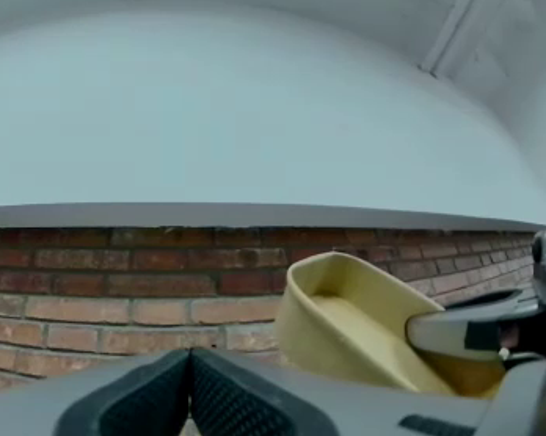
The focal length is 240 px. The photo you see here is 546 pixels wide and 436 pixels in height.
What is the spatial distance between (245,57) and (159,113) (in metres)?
0.375

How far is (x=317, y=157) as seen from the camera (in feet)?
1.813

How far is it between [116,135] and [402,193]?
674 mm

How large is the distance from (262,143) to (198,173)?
17.0 centimetres

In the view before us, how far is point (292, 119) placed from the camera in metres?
0.601

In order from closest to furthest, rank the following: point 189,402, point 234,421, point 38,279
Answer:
point 234,421 < point 189,402 < point 38,279

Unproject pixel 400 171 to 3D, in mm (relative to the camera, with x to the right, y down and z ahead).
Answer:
(349, -124, 655)

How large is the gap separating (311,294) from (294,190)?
0.290m

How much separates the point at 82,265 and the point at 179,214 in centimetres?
24.6

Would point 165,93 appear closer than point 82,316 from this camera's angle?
No

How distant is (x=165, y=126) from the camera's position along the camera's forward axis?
455 mm

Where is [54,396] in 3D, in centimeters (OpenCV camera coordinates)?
(-5.9, 5.4, 3.8)

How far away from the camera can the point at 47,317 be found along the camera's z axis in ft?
0.966

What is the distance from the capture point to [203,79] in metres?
0.570

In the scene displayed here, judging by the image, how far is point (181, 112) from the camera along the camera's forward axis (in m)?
0.493

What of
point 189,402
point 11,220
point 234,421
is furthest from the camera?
point 11,220

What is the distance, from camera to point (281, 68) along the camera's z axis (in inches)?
27.34

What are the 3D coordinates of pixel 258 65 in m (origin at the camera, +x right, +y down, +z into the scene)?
(-0.019, -0.455, 0.662)

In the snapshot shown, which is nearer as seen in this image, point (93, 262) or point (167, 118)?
point (93, 262)

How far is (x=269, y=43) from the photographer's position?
0.766 meters

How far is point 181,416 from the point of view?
0.085 metres

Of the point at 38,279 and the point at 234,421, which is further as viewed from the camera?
the point at 38,279

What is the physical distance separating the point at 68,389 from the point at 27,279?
0.519m
